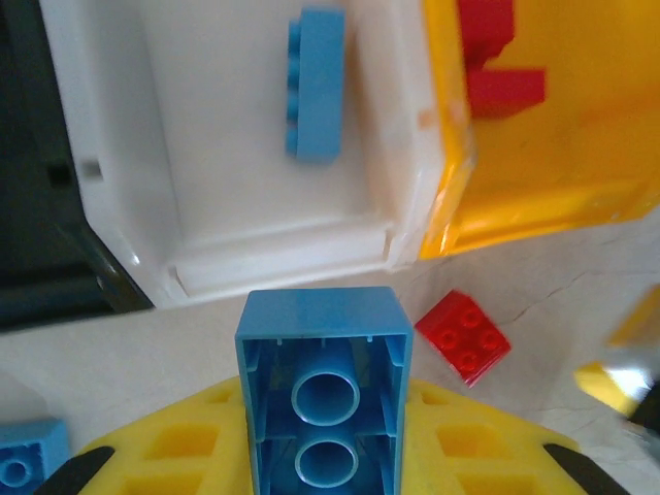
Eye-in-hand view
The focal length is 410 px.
The black bin at [31, 206] sits 198 millimetres from the camera.
In the depth comparison of the point at [338, 175] and the longer blue brick at [315, 84], the closer one is the longer blue brick at [315, 84].
Looking through the camera, the yellow-orange bin at [536, 206] is about 181 millimetres away.
Seen from the camera, the point at [314, 307] lies at a depth of 83 millimetres.
In camera coordinates, the point at [282, 161] has a depth of 209 millimetres.
By my estimate, the point at [186, 131] is 202 millimetres from the camera.
Along the camera's viewing axis, the point at [362, 144] is 210 millimetres out.
Along the camera's viewing axis, the point at [17, 163] is 196 millimetres out.
